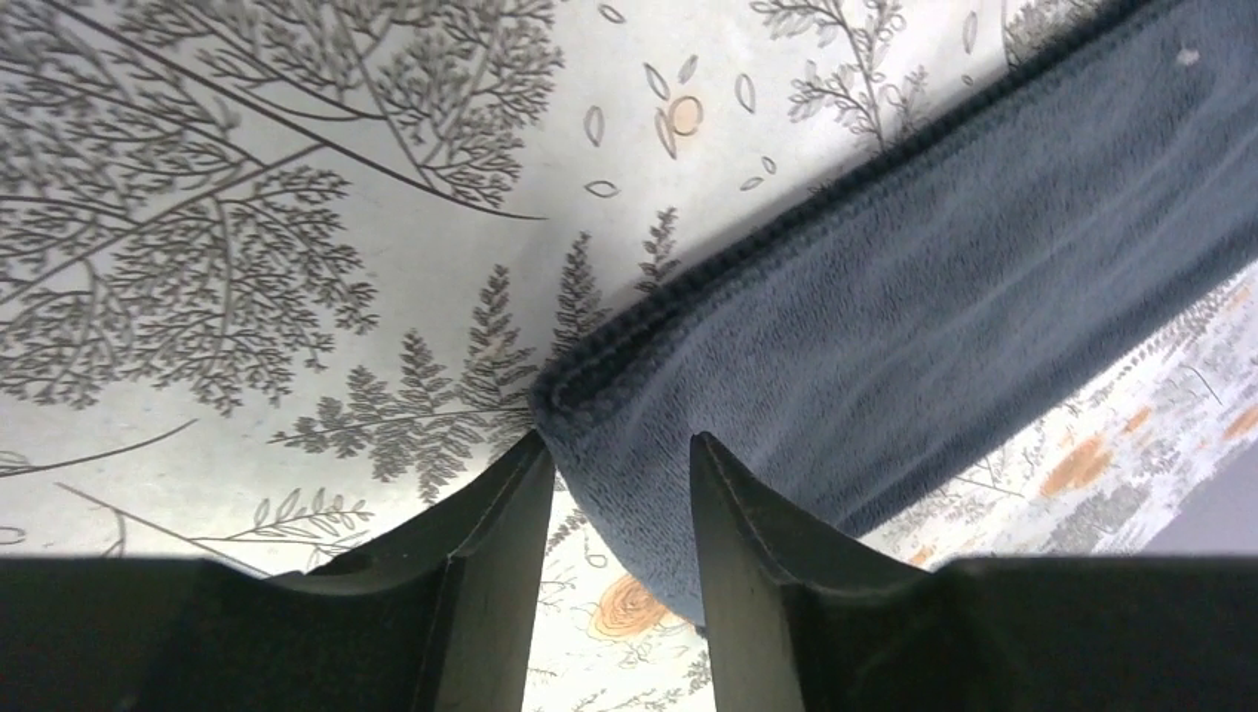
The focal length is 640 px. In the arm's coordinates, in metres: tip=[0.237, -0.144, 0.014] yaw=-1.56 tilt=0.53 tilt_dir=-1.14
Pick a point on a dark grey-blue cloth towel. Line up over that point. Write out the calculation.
Dark grey-blue cloth towel: at (884, 333)
Where the gripper would land: (613, 435)
Error right in the picture ≈ 0.088 m
Error up in the picture ≈ 0.001 m
Picture right, in the arm's axes = (cos(yaw), sin(yaw)) = (cos(-1.56), sin(-1.56)) = (0.011, -1.000)
Picture up, in the arm's axes = (-sin(yaw), cos(yaw)) = (1.000, 0.011)
Move = error right · picture right + error up · picture up = 0.088 · (0.011, -1.000) + 0.001 · (1.000, 0.011) = (0.002, -0.088) m
Target = tip + move = (0.237, -0.144) + (0.002, -0.088) = (0.239, -0.232) m
Distance to move = √(0.002² + (-0.088)²) = 0.088 m
Already lined up (within 0.02 m)? 0.088 ≥ 0.02, so no
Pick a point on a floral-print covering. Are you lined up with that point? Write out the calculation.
Floral-print covering: at (347, 193)
Where the gripper would land: (613, 435)
Error right in the picture ≈ -0.041 m
Error up in the picture ≈ 0.065 m
Picture right, in the arm's axes = (cos(yaw), sin(yaw)) = (cos(-1.56), sin(-1.56)) = (0.011, -1.000)
Picture up, in the arm's axes = (-sin(yaw), cos(yaw)) = (1.000, 0.011)
Move = error right · picture right + error up · picture up = -0.041 · (0.011, -1.000) + 0.065 · (1.000, 0.011) = (0.065, 0.042) m
Target = tip + move = (0.237, -0.144) + (0.065, 0.042) = (0.302, -0.102) m
Distance to move = √(0.065² + 0.042²) = 0.077 m
Lined up (within 0.02 m)? 0.077 ≥ 0.02, so no
